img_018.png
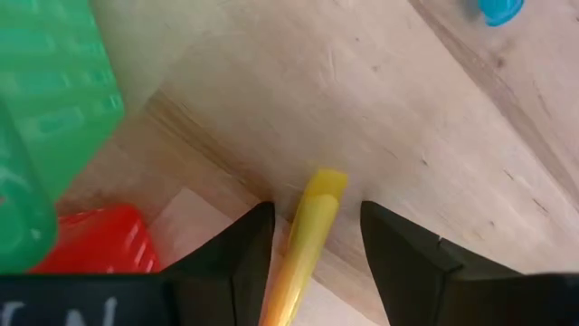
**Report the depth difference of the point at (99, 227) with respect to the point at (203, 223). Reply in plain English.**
My estimate is -2.3 centimetres.

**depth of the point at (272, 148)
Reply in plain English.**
9.9 centimetres, roughly.

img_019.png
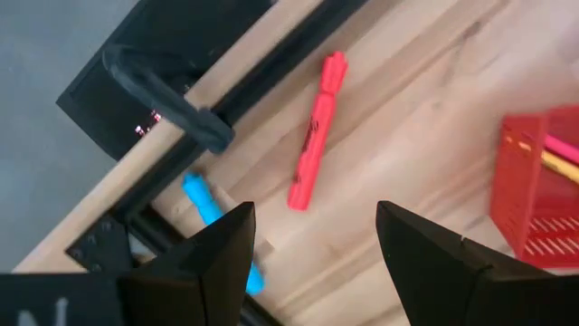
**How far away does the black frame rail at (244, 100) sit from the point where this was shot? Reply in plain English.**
Around 21.5 centimetres.

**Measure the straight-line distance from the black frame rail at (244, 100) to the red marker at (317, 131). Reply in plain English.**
Best guess: 5.8 centimetres.

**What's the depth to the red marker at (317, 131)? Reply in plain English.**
Looks like 22.0 centimetres.

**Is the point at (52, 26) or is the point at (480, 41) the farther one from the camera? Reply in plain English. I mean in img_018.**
Farther: the point at (480, 41)

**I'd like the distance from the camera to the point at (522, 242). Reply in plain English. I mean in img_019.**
It's roughly 19.7 centimetres from the lens.

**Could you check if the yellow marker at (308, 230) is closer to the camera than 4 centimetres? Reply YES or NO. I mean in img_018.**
NO

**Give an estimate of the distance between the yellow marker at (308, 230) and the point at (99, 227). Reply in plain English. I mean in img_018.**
That's roughly 6.5 centimetres.

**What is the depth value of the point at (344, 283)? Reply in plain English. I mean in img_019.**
Depth: 28.0 centimetres.

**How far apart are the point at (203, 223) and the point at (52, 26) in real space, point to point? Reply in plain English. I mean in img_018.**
Around 7.0 centimetres.

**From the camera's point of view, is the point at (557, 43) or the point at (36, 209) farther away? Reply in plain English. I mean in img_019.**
The point at (36, 209) lies farther out.

